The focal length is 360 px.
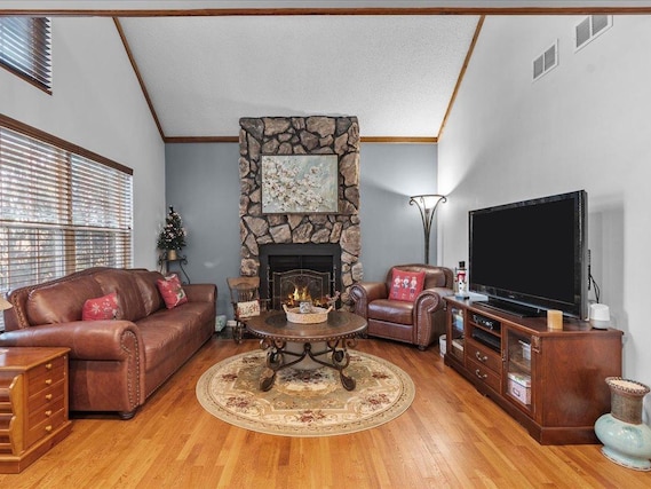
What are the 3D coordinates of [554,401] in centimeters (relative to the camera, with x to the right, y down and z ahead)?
(145, 100, 236)

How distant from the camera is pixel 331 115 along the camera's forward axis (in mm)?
5308

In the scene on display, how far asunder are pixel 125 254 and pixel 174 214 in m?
1.05

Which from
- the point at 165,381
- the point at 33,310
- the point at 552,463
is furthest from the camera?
the point at 165,381

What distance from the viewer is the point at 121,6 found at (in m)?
2.03

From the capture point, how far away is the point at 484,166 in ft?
13.9

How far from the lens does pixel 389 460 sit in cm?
215

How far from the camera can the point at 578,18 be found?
9.16 ft

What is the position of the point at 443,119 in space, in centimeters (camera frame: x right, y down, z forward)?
(172, -184, 541)

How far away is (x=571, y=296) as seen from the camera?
8.19ft

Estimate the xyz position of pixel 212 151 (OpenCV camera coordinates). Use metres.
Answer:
(-1.76, -1.43, 5.53)

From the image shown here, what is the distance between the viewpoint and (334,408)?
2.79m

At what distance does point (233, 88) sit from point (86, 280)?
3.07 metres

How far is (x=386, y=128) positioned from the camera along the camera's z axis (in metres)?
5.51

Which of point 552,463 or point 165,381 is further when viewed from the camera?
point 165,381

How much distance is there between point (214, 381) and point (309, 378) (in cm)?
87

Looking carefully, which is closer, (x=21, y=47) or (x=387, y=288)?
(x=21, y=47)

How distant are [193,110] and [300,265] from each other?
2698 mm

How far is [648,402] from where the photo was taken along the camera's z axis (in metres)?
2.30

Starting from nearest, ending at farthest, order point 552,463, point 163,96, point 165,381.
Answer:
1. point 552,463
2. point 165,381
3. point 163,96

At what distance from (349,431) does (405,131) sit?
444 centimetres

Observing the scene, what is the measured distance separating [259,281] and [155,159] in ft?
7.62
